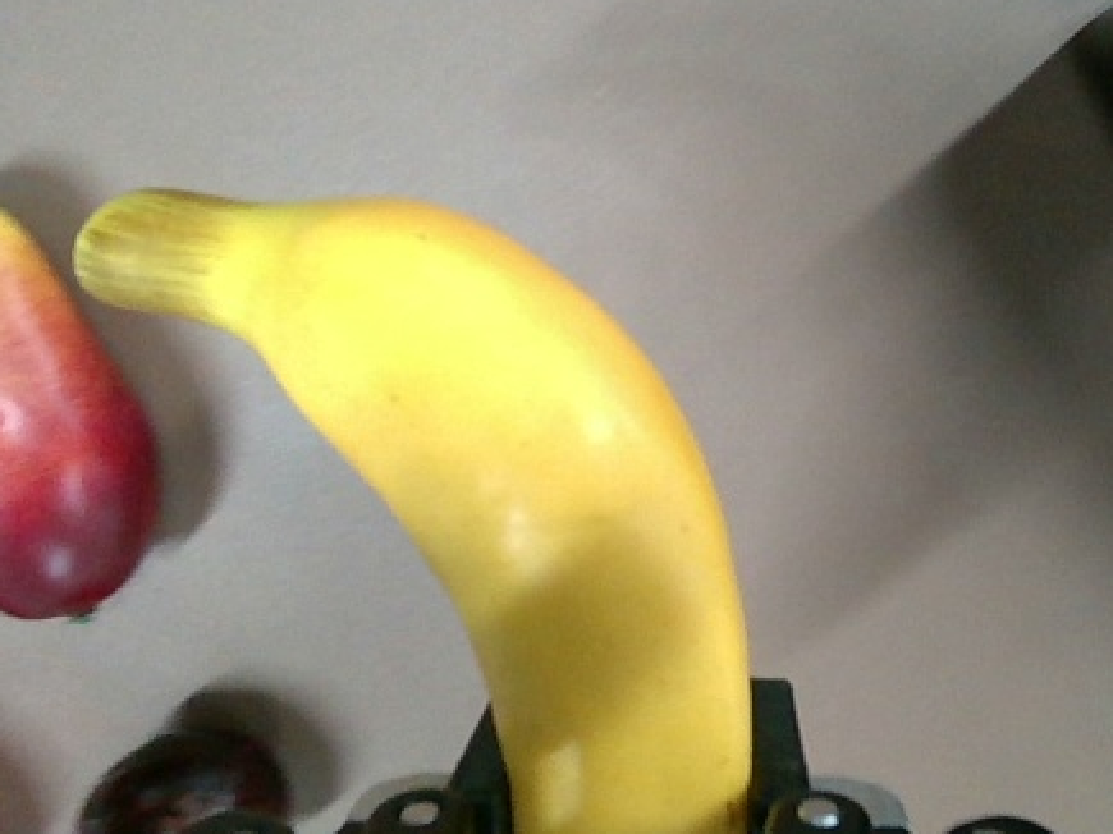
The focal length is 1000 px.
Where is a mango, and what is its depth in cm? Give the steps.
Position in the image: (6, 408)
Edges: (19, 223), (19, 617)
Apparent span = 617 − 223 = 394 px
Real span ≈ 11.1 cm
Depth = focal length × real span / apparent span = 1000 × 11.1 / 394 = 28.2 cm
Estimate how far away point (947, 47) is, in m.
0.272
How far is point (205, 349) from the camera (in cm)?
30.2
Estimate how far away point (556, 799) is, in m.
0.125
